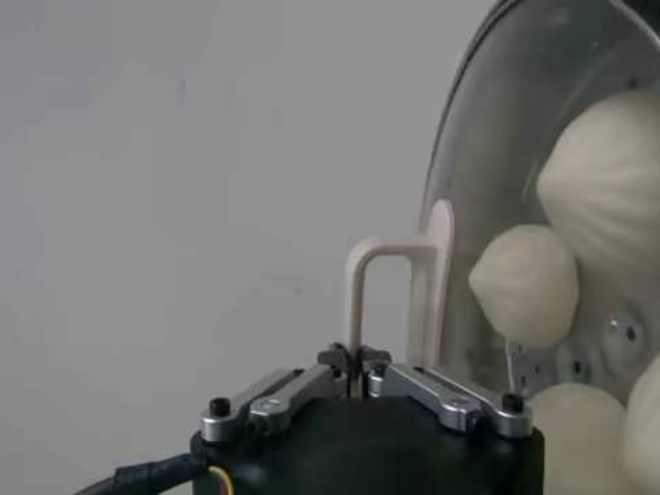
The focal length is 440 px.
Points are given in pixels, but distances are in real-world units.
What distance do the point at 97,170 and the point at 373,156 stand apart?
32.2cm

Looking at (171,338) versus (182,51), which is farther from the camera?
(171,338)

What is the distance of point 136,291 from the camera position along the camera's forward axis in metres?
0.534

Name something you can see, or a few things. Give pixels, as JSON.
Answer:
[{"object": "glass", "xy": [487, 149]}, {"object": "handle", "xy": [355, 299]}]

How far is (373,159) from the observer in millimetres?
509

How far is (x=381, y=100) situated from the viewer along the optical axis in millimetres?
500

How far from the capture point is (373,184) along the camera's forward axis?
513 mm

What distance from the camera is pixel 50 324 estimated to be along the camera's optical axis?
0.540m

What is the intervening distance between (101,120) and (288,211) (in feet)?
0.785

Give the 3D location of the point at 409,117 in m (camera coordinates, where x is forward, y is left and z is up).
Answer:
(0.504, -0.089, 0.146)

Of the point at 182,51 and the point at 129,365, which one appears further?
the point at 129,365

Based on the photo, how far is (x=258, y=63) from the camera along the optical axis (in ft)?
1.619

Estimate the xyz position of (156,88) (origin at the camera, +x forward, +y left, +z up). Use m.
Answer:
(0.502, 0.197, 0.180)

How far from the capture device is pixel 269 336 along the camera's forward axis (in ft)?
1.775

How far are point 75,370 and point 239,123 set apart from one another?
36.9 centimetres

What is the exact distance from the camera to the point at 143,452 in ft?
1.855

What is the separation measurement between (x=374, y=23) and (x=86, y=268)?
43.9cm
